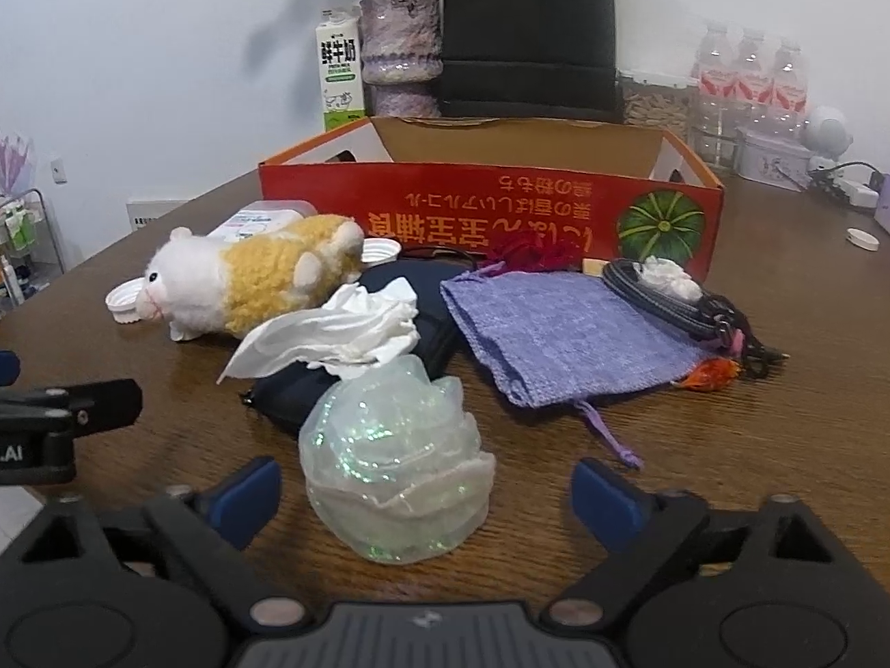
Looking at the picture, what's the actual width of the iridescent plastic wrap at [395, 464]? roughly 5.6 centimetres
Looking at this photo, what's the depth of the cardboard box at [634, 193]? roughly 29.8 centimetres
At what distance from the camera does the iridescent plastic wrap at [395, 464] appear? roughly 13.7 centimetres
